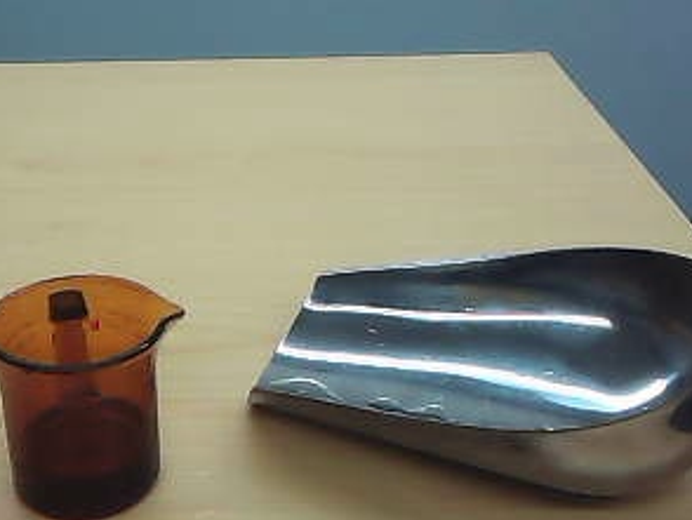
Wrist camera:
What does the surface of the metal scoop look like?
It is smooth and shiny, with bright streaks of reflected light.
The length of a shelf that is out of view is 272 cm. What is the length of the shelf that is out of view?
The shelf is 272 cm long.
For this image, determine the depth of pixel <690, 208>. Report lengths in mm. Roughly is fine.
It's roughly 2137 mm from the lens.
Checking: how far is pixel <436, 457> from my camera right now (mm)? Roughly is fine.
Roughly 381 mm.
Compare pixel <523, 125> with the metal scoop at <521, 370>: which one is closer to the camera?
Going with the metal scoop at <521, 370>.
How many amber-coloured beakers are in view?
Just one.
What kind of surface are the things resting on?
They are resting on a light tabletop that looks like pale wood.
